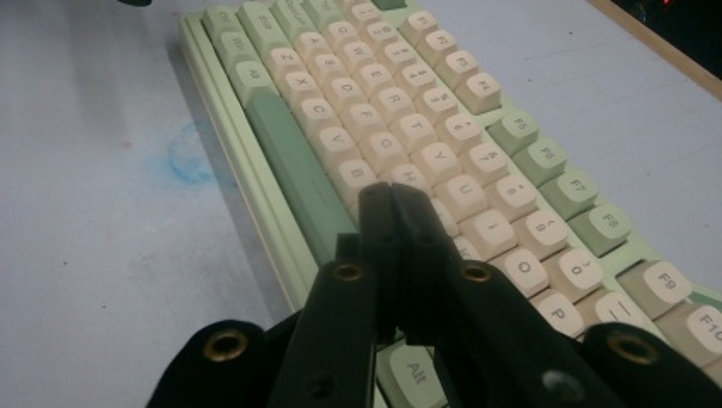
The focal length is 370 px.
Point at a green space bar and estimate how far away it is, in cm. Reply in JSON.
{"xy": [322, 216], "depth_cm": 13.4}
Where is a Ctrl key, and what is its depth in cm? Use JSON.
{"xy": [407, 373], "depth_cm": 10.9}
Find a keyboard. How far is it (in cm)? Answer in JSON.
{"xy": [355, 102], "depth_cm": 17.2}
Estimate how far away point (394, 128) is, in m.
0.169
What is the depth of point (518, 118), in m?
0.174
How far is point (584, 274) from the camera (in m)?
0.135
